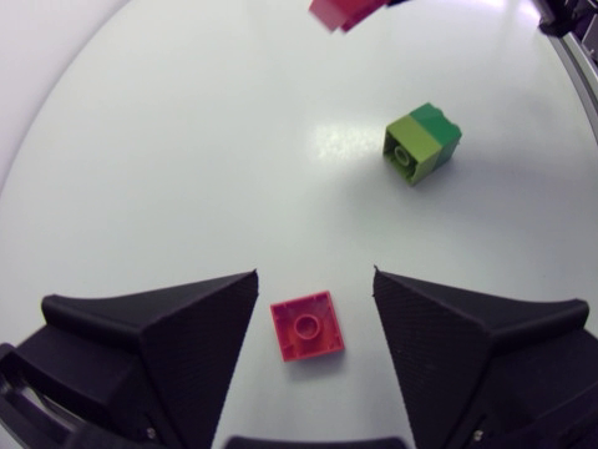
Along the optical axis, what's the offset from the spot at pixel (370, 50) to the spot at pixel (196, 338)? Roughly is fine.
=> -15 cm.
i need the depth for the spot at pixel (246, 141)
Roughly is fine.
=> 21 cm.
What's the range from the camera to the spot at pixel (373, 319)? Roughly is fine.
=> 15 cm.
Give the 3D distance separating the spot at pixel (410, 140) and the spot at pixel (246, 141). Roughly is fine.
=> 12 cm.
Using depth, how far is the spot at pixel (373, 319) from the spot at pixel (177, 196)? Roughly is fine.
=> 16 cm.
